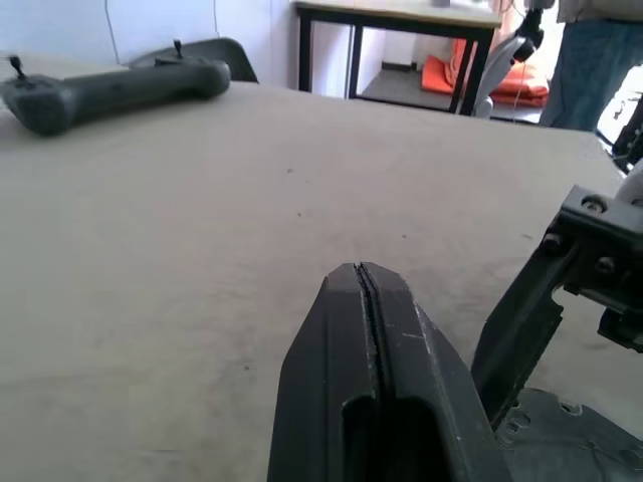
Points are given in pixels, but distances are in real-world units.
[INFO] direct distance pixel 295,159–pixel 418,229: 12.5 cm
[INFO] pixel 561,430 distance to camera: 11.5 cm
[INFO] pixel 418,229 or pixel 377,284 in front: pixel 377,284
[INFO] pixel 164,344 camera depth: 16.2 cm
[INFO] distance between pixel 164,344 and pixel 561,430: 14.6 cm
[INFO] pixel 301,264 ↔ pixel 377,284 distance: 13.3 cm
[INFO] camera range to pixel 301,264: 21.2 cm
